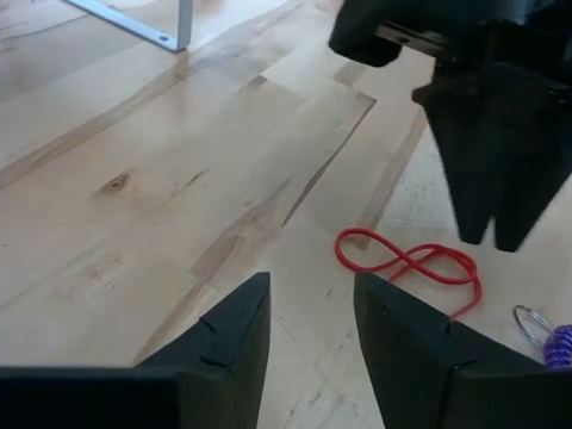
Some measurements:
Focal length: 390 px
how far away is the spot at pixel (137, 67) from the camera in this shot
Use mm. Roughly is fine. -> about 272 millimeters
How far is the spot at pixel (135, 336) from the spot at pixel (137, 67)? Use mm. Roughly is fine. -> about 200 millimeters
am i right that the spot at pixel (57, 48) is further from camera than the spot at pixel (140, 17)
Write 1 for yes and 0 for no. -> 0
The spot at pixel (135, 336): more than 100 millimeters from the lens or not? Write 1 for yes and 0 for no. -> 1
